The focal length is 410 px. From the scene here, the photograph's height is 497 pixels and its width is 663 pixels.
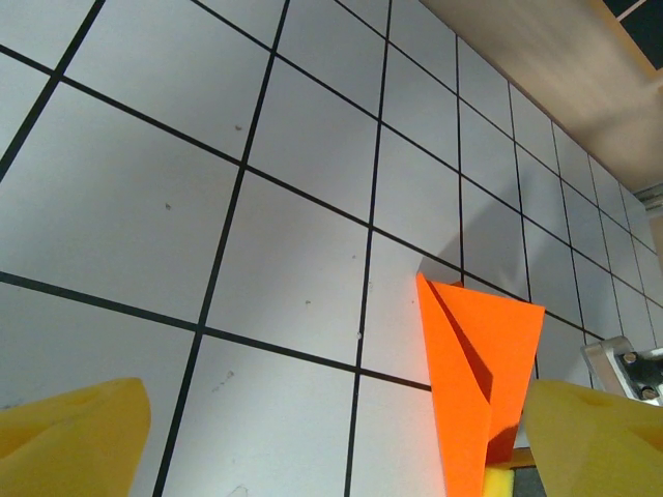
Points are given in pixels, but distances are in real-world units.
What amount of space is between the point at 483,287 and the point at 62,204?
306 mm

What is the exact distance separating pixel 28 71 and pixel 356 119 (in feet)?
0.680

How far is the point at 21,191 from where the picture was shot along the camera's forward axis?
0.569 feet

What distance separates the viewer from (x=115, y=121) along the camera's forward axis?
0.206 meters

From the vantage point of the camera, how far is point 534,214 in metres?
0.447

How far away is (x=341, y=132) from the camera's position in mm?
303

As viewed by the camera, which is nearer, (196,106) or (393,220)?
(196,106)

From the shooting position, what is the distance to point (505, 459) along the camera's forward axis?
0.825 feet

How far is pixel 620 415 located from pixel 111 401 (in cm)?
9.5

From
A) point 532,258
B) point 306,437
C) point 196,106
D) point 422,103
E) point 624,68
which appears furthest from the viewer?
point 624,68

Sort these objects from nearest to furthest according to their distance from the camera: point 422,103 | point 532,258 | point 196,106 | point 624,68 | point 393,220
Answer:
point 196,106
point 393,220
point 422,103
point 532,258
point 624,68

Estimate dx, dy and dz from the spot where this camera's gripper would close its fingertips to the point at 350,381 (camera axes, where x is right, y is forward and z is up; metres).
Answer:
(0.011, 0.148, -0.043)

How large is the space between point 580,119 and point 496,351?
0.507 m

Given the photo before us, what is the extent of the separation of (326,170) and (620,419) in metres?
0.234

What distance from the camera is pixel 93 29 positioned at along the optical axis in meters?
0.214

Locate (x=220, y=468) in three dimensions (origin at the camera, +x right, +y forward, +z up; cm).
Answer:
(-5.0, 18.6, -10.0)

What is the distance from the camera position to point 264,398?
0.209m

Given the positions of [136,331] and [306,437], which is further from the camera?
[306,437]

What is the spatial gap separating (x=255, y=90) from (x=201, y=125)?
0.170ft

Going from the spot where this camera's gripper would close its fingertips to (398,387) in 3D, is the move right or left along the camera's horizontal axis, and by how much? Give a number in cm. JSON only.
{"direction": "right", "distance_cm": 4.3}

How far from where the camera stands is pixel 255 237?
0.767 ft

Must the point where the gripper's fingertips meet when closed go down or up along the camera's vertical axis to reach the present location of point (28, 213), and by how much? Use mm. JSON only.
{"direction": "up", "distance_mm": 50}

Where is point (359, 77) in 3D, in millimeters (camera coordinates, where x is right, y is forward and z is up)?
(25, 337, 143)

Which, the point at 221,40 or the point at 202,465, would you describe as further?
the point at 221,40

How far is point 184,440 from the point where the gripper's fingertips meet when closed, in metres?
0.121

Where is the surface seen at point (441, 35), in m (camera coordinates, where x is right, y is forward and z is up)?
(0.123, 0.446, 0.236)

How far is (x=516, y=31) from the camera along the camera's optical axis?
491mm
